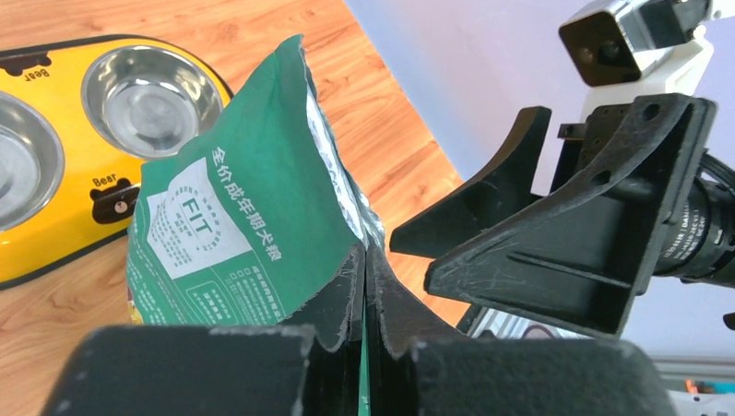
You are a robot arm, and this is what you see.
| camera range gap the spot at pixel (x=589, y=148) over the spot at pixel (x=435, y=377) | 6.5in. |
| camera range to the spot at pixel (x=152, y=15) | 19.7in. |
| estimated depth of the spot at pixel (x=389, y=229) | 24.6in. |
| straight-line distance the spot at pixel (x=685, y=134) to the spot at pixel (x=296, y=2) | 24.7in. |
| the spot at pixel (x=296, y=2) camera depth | 25.3in. |
